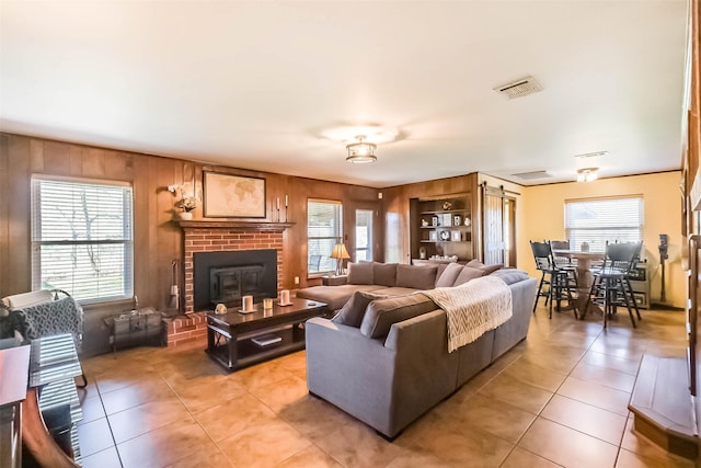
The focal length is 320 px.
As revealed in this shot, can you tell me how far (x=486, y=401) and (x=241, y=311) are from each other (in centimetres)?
252

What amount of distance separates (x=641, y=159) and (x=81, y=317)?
23.1 feet

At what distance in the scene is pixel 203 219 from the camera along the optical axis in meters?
4.52

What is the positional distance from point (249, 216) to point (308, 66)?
11.0ft

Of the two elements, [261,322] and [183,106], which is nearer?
[183,106]

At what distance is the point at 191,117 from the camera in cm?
288

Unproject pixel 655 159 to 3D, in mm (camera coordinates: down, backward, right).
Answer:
(-1060, -4609, 4341)

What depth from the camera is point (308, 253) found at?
591 centimetres

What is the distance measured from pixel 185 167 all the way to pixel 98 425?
3.16 meters

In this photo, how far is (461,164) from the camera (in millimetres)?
4938

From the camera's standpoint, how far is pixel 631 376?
289cm

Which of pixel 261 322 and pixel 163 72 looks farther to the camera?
pixel 261 322

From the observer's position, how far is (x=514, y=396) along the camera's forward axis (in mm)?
2574

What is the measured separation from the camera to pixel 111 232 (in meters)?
3.84

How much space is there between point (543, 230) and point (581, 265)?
1818 mm

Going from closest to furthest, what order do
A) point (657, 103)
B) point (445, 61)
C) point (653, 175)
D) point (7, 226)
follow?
1. point (445, 61)
2. point (657, 103)
3. point (7, 226)
4. point (653, 175)

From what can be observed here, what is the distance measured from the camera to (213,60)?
6.44 ft

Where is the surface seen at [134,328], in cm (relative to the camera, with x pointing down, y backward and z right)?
(105, -362, -242)

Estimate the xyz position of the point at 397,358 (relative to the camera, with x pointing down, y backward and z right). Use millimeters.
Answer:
(765, -1985, 285)

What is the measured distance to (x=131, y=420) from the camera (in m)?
2.28

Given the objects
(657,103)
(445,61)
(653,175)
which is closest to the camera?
(445,61)

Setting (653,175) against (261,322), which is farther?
(653,175)

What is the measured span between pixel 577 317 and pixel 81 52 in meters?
6.27
